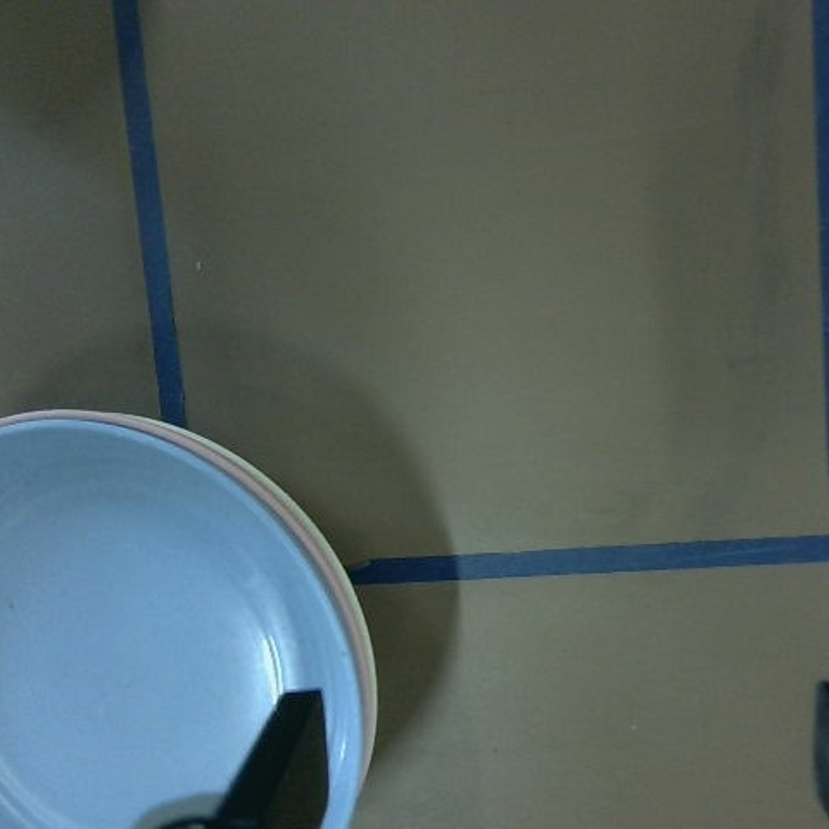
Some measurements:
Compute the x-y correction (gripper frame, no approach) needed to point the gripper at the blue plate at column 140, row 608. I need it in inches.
left: 6.0 inches, down: 1.3 inches

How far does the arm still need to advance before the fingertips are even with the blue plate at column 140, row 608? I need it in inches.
5.7 inches

